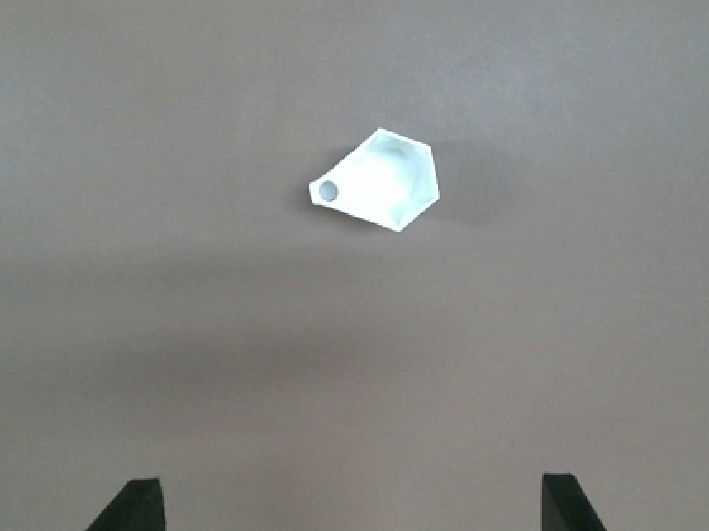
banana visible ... False.
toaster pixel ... Not in frame.
point <278, 339> depth ... 668 mm.
the pierced handle distance to camera ... 618 mm.
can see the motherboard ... False.
